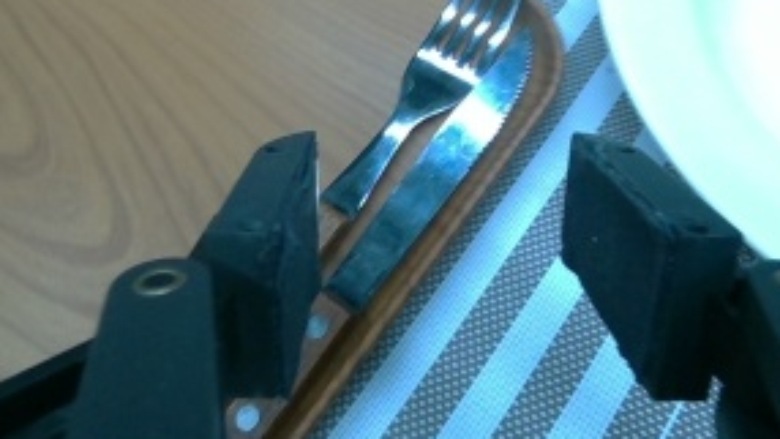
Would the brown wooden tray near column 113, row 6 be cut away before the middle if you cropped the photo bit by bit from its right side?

no

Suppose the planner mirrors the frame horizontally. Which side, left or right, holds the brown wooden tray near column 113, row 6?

right

